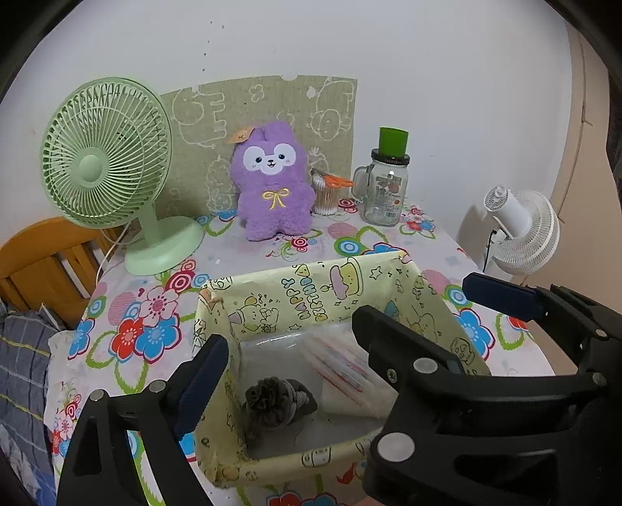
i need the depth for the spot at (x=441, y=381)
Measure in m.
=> Roughly 0.054 m from the viewpoint.
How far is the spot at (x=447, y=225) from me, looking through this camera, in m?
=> Around 0.694 m.
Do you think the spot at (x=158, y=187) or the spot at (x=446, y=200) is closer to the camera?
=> The spot at (x=158, y=187), I think.
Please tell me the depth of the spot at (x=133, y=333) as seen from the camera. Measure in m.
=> About 0.254 m.
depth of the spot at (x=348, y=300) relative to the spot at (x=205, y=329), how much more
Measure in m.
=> It's 0.079 m deeper.
